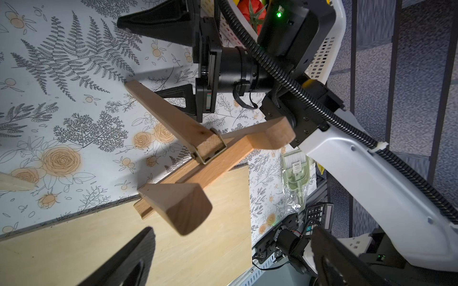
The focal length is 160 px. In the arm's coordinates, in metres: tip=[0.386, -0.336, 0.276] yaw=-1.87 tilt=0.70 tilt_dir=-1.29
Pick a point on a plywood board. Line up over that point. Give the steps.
Plywood board: at (54, 255)
Where the gripper would land: (153, 158)
Error right in the image ≈ -0.138 m
Error up in the image ≈ -0.119 m
Image right, in the arm's axes = (cos(yaw), sin(yaw)) = (cos(-1.87), sin(-1.87)) = (-0.295, -0.956)
Image up, in the arm's axes = (-sin(yaw), cos(yaw)) = (0.956, -0.295)
Move = error right · image right + error up · image up = -0.138 · (-0.295, -0.956) + (-0.119) · (0.956, -0.295) = (-0.073, 0.167) m
Target = tip + move = (0.386, -0.336) + (-0.073, 0.167) = (0.313, -0.169) m
Length of the move = √((-0.073)² + 0.167²) = 0.182 m
Already lined up (within 0.02 m)? 0.182 ≥ 0.02, so no
